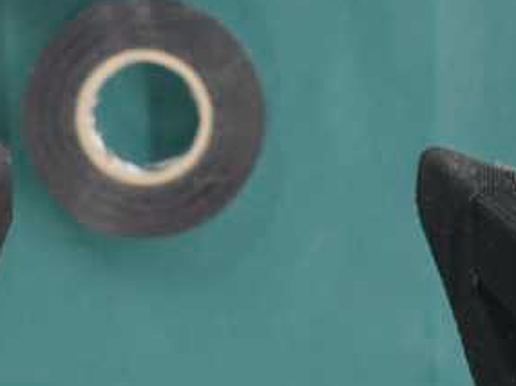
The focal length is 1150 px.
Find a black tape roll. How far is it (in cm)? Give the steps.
Location: (120, 198)
Edges: (23, 126), (263, 108)
Apparent span = √((263 − 23)² + (126 − 108)²) = 241 px
True span ≈ 6.6 cm
Depth = focal length × true span ÷ apparent span = 1150 × 6.6 ÷ 241 = 31.5 cm
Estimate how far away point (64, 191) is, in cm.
31.6
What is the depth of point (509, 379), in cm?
13.5
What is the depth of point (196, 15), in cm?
31.4
